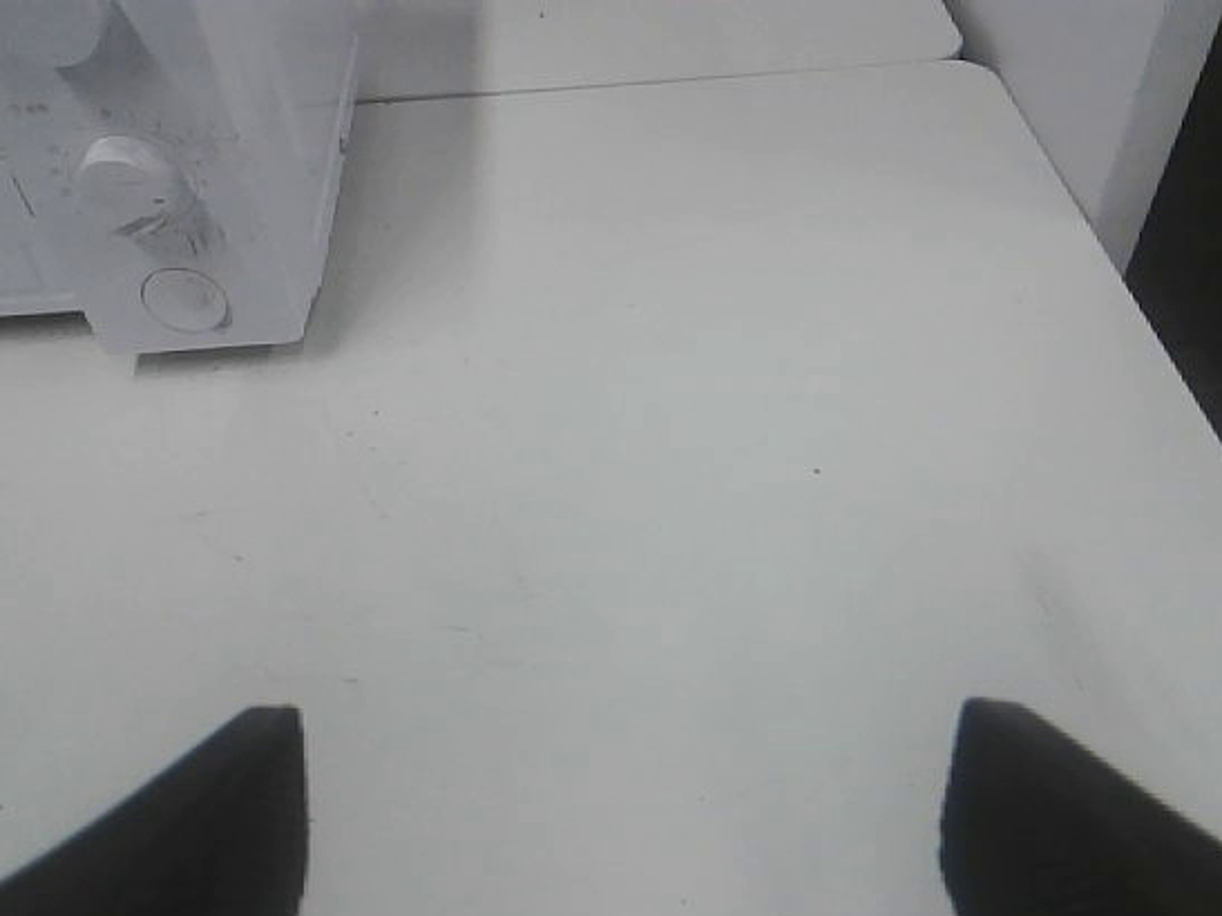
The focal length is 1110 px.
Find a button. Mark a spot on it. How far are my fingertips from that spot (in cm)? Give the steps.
Where the fingertips would meet: at (626, 784), depth ≈ 12.0 cm
Button: at (186, 300), depth ≈ 50.2 cm
Forward = object depth − fingertip depth = 50.2 − 12.0 = 38.2 cm
Right of the fingertips ≈ -19.6 cm
Down from the fingertips ≈ -11.8 cm
Straight-line distance = √(forward² + right² + down²) = √(38.2² + (-19.6)² + (-11.8)²) = 44.5 cm
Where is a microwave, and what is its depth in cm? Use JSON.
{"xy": [126, 161], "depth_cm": 43.4}
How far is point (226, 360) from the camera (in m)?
0.54
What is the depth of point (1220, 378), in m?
1.47
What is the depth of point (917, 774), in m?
0.39
